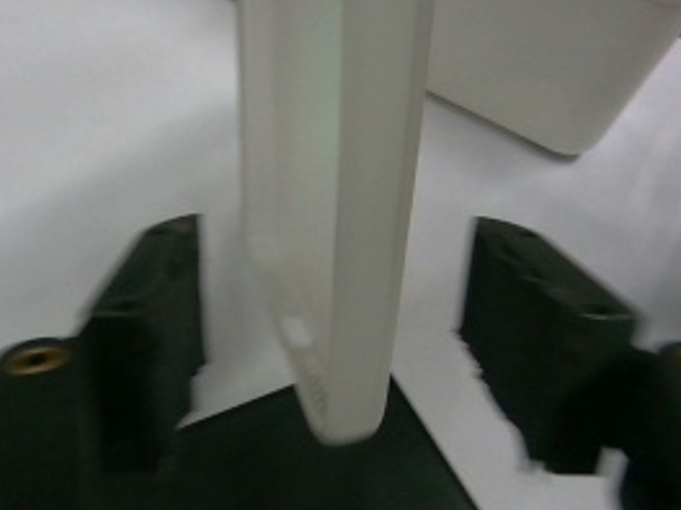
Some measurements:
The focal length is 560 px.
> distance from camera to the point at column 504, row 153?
0.309 metres
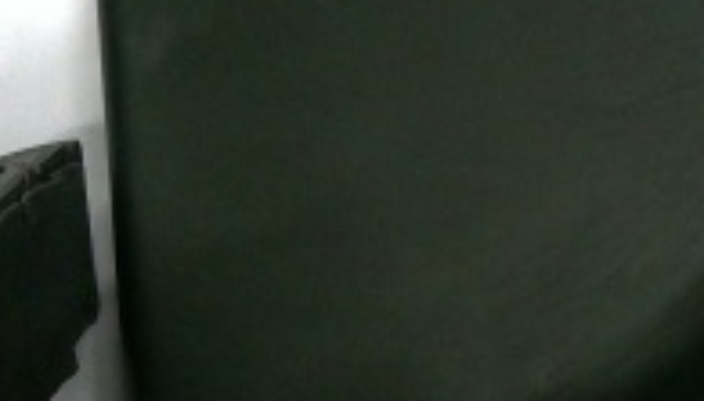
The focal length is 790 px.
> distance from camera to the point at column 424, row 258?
0.088 metres
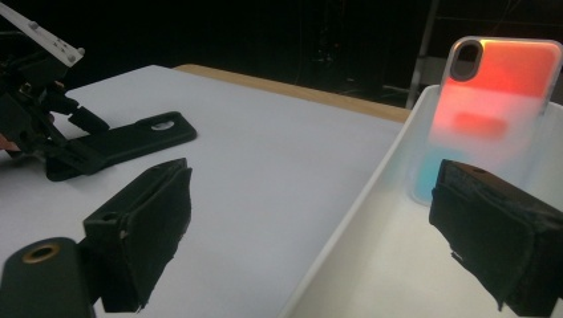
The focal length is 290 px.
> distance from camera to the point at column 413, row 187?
0.267 metres
